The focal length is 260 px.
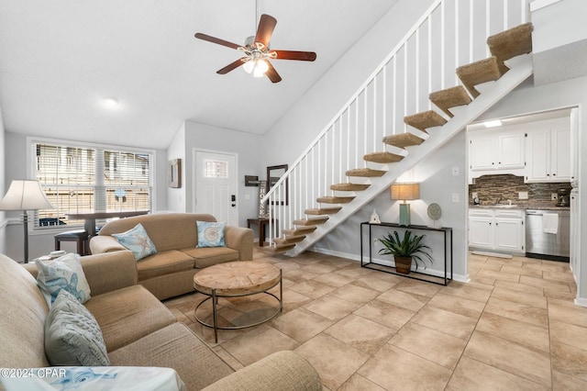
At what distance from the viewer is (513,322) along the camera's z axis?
7.72 ft

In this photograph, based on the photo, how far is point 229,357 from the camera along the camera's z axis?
6.25 ft

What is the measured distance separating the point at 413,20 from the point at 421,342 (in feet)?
14.4

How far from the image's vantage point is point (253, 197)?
6.26 metres

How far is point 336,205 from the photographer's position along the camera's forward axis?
4266 millimetres

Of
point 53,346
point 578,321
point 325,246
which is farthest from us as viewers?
point 325,246

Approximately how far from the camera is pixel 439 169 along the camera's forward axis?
3590 mm

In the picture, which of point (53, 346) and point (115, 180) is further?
point (115, 180)

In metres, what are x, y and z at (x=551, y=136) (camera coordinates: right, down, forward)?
(4.37, -1.00, 4.41)

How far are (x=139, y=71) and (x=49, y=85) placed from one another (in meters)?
1.22

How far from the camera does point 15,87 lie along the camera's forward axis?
357 cm

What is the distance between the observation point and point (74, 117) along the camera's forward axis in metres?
4.29

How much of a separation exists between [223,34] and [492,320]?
15.5ft

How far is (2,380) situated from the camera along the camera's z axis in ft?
1.76

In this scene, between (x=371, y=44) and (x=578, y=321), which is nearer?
(x=578, y=321)

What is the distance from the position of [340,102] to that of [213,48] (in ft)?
7.74

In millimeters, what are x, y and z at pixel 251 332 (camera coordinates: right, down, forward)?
(-357, 1173, 2230)

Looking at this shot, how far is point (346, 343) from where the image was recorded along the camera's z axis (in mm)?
2068

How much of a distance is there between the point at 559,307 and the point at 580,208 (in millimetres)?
1035

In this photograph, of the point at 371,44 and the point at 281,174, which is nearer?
the point at 371,44

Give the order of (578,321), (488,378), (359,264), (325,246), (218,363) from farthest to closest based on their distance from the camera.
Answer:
(325,246) → (359,264) → (578,321) → (488,378) → (218,363)

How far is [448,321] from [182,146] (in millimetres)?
5018

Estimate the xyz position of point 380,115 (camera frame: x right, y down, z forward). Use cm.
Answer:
(141, -131, 425)
